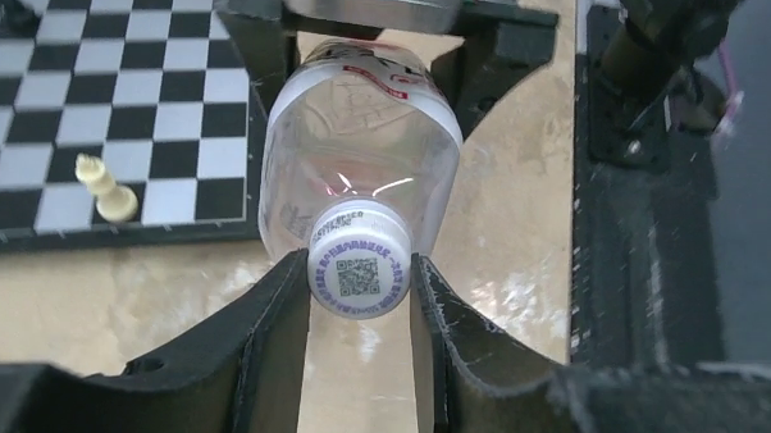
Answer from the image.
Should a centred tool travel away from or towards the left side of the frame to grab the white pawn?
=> towards
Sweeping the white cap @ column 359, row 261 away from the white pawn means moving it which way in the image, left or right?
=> right
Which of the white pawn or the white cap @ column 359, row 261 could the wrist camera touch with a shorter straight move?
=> the white cap
